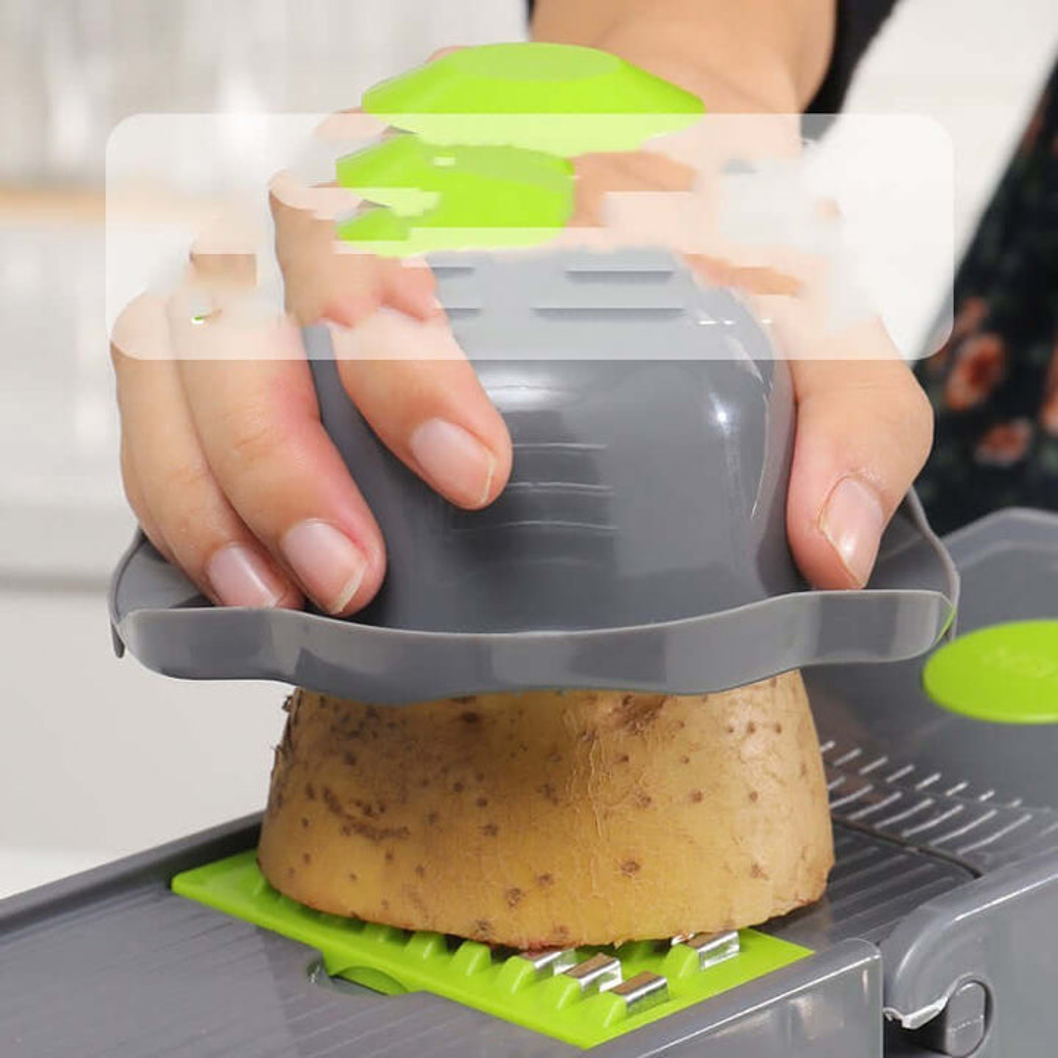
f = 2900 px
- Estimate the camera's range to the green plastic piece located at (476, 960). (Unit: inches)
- 16.0 inches.
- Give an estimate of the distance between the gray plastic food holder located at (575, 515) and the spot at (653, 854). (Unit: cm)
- 5.6 centimetres.
